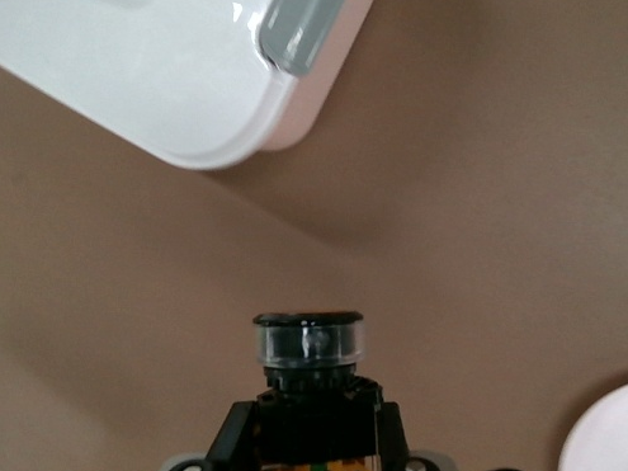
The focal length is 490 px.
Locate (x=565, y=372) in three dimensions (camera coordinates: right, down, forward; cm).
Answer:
(21.0, 11.5, 39.4)

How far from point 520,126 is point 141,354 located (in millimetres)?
430

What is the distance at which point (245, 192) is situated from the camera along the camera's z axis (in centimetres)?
47.5

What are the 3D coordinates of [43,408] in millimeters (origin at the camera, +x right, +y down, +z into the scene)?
(-304, 195, 566)

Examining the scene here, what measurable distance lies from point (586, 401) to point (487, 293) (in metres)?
0.120

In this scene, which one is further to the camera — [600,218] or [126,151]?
[126,151]

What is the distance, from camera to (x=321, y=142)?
0.449m

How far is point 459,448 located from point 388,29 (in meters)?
0.374

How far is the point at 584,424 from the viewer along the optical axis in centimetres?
37.6

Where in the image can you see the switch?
(308, 375)

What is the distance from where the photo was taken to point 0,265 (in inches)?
22.53

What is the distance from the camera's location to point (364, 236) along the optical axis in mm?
441

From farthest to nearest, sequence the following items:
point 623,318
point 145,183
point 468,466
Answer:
1. point 145,183
2. point 468,466
3. point 623,318

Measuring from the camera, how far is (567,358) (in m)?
0.392

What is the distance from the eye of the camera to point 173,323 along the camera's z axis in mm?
508

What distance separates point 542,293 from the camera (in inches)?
15.61

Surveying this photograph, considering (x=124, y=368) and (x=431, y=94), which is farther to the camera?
(x=124, y=368)

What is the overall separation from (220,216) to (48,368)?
0.274 m
